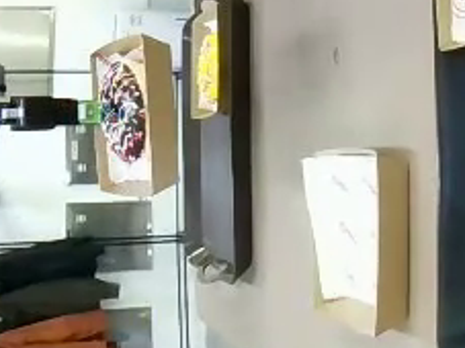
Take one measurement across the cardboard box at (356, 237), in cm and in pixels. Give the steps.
True span ≈ 15.0 cm
Edge pixels: (356, 150), (356, 330)
Apparent span = 330 - 150 = 180 px
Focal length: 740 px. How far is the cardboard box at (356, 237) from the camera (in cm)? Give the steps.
Depth = focal length * true span / apparent span = 740 * 15.0 / 180 = 61.7 cm
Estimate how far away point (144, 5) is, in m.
4.127
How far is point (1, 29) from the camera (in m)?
3.835
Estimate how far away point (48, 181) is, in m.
3.977
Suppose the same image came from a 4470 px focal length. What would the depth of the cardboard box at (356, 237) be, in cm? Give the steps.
Depth = focal length * true span / apparent span = 4470 * 15.0 / 180 = 372.5 cm
